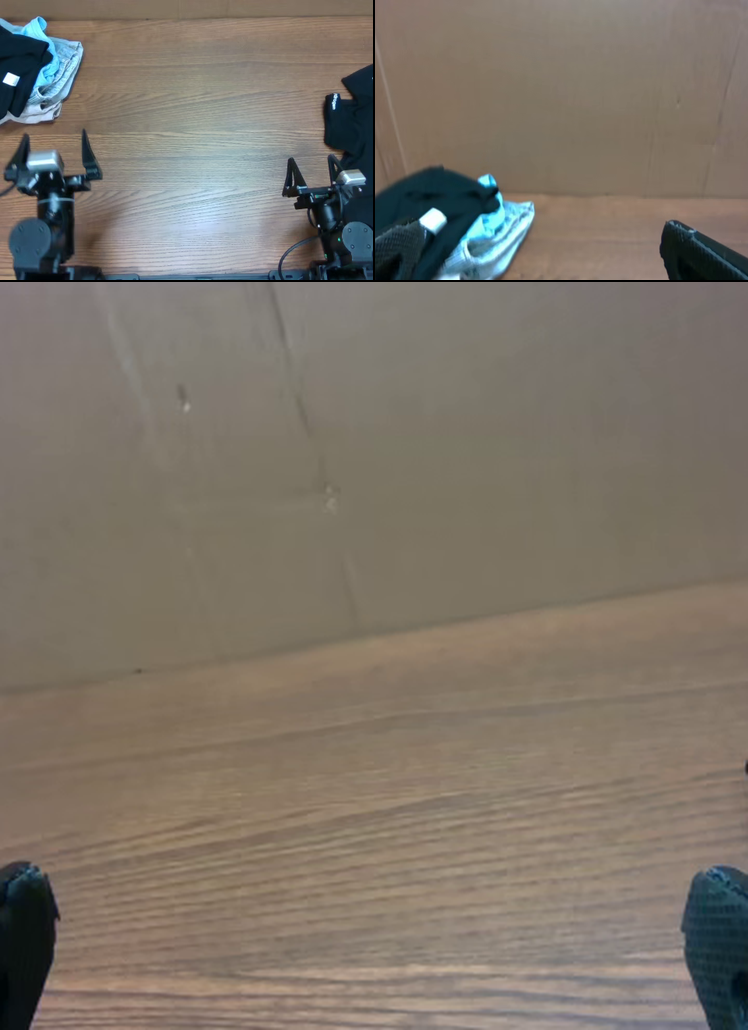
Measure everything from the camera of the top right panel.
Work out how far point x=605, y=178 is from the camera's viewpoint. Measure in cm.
The depth is 66.5 cm.
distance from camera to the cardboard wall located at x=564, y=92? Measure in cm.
Its depth is about 58.9 cm.
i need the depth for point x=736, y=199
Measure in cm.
Roughly 66.6 cm.
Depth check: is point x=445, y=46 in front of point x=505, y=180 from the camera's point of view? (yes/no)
yes
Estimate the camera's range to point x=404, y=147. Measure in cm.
That's 67.2 cm.
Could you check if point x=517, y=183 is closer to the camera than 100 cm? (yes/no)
yes
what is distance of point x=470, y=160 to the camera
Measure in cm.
Estimated at 66.9 cm.
